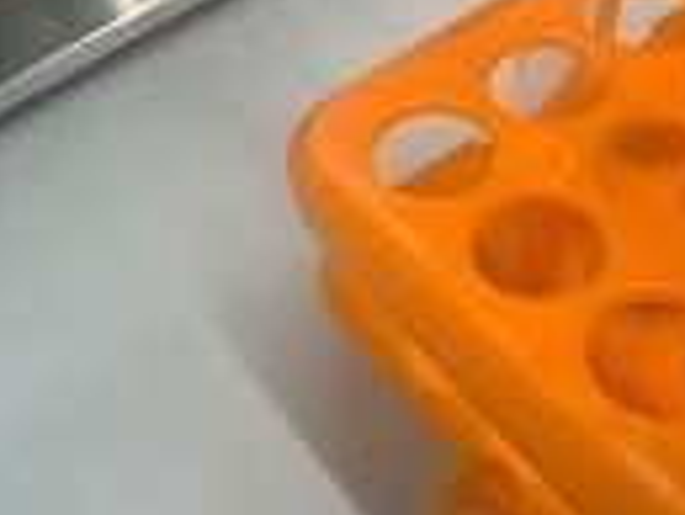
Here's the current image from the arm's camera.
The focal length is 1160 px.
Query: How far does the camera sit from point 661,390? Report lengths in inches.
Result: I'd estimate 5.8 in.
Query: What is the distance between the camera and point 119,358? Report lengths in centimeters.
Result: Maybe 21.2 cm.
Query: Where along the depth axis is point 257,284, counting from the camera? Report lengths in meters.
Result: I'd estimate 0.219 m.
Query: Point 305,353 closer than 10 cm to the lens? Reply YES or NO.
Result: NO
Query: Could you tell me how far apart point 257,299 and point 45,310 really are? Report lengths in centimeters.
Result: Just about 4.1 cm.
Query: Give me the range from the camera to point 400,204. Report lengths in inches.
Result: I'd say 6.4 in.
